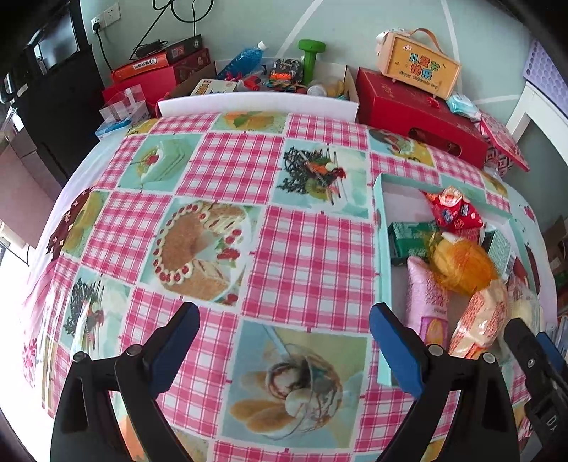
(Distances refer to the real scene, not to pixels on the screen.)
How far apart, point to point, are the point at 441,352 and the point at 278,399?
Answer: 14.3 cm.
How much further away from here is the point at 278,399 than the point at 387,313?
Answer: 5.8 cm.
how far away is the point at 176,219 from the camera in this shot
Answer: 23.3 cm.
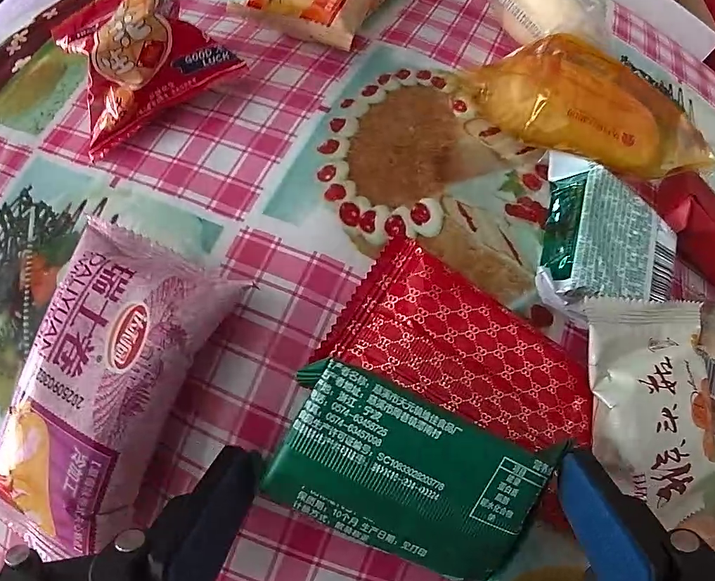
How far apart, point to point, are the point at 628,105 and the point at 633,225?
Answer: 5.2 cm.
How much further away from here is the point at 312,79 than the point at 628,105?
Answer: 3.6 cm.
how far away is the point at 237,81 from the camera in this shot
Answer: 17.4 cm.
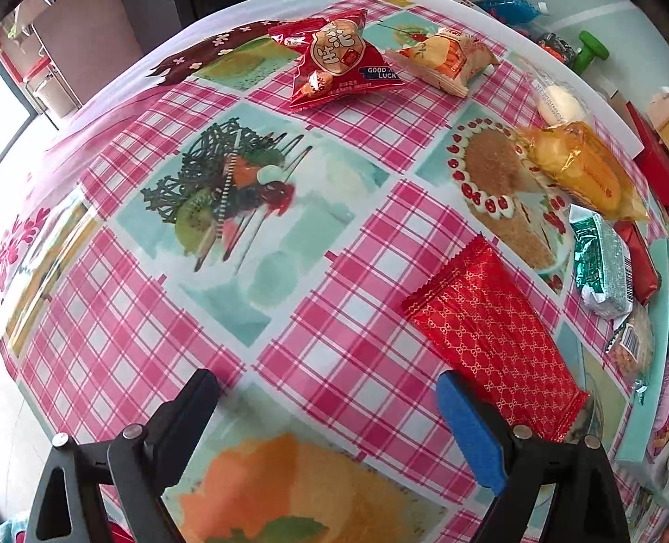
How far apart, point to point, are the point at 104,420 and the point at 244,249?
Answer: 11.9 cm.
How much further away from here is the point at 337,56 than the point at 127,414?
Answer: 3.4 cm.
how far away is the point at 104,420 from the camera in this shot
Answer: 9.5 cm.
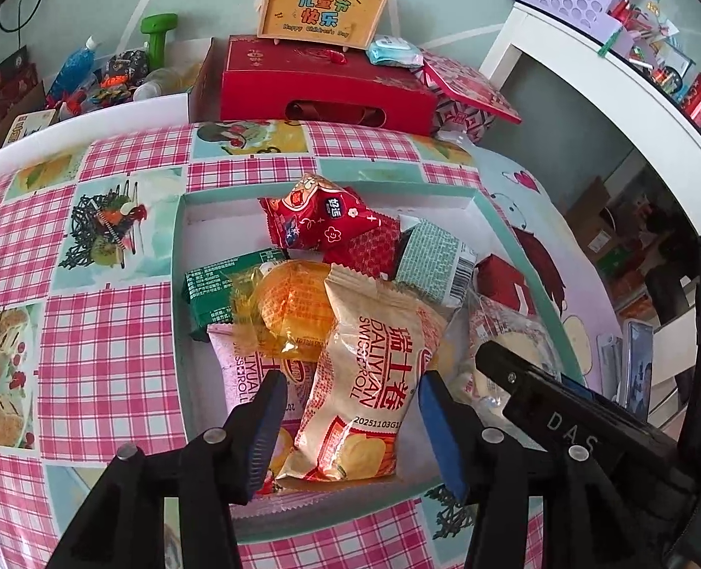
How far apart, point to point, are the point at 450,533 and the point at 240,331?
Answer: 18.8 cm.
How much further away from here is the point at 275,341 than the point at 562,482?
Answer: 8.8 cm.
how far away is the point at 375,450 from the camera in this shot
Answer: 10.6 cm.
